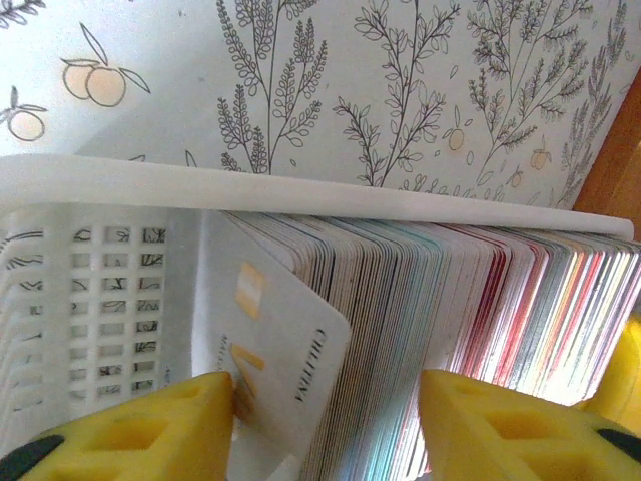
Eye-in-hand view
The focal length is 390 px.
**Estimate the camera's range to the point at 126,360.
Options: 6.6 cm | 12.1 cm**
12.1 cm

**Depth ordering question: the point at 223,235 in front of the point at 446,212 relative to the camera?
Options: No | Yes**
Yes

**Of the two, the point at 23,172 and the point at 266,153, which is closest to the camera?
Options: the point at 266,153 | the point at 23,172**
the point at 23,172

**Find the depth of the point at 321,56.
Options: 20.4 cm | 7.5 cm | 12.4 cm**
12.4 cm

**Please tell me the depth of the point at 551,276 as seen from the camera.
Options: 23.5 cm | 7.6 cm | 13.4 cm**
13.4 cm

